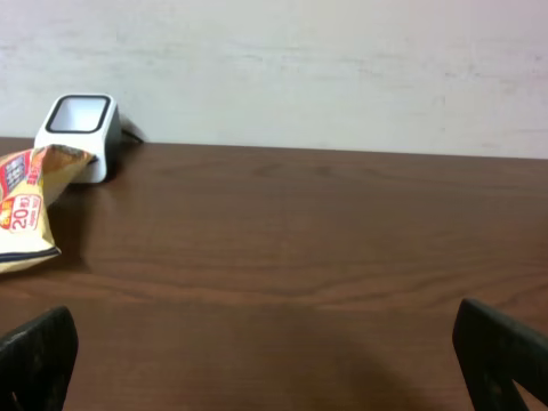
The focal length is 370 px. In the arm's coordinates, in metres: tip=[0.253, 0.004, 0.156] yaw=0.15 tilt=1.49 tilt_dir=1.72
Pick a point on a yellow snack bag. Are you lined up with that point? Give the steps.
Yellow snack bag: pixel (0, 241)
Spot straight below the gripper: below the picture
Gap right in the picture ≈ -0.212 m
Gap up in the picture ≈ 0.181 m
Picture right, in the arm's axes = (cos(yaw), sin(yaw)) = (cos(0.15), sin(0.15)) = (0.989, 0.149)
Picture up, in the arm's axes = (-sin(yaw), cos(yaw)) = (-0.149, 0.989)
Move = gap right × picture right + gap up × picture up = -0.212 × (0.989, 0.149) + 0.181 × (-0.149, 0.989) = (-0.237, 0.147) m
Target = tip + move = (0.253, 0.004) + (-0.237, 0.147) = (0.016, 0.151) m
Length of the move = √((-0.237)² + 0.147²) = 0.279 m
Lined up (within 0.02 m)? 0.279 ≥ 0.02, so no
